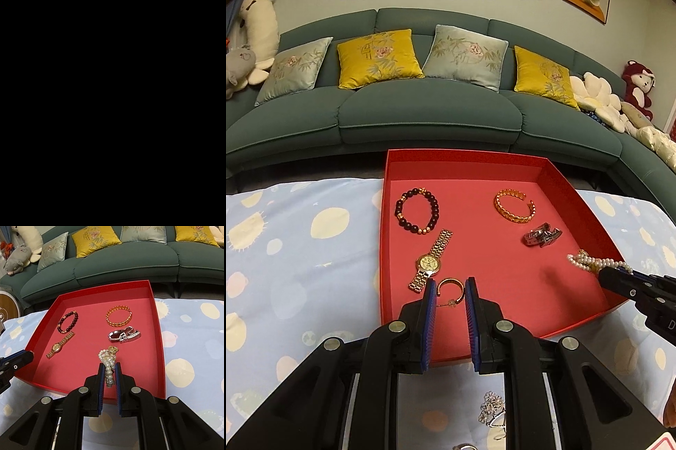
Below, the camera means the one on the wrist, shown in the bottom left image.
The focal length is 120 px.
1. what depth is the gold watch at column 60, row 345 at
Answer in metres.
Maybe 0.241 m.
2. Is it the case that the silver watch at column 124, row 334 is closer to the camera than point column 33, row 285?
Yes
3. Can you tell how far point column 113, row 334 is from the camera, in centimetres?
It's 21.0 cm away.
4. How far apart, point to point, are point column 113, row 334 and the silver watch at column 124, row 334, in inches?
Straight line: 0.8 in.
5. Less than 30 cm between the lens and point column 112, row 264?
No
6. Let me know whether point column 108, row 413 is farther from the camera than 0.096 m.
Yes
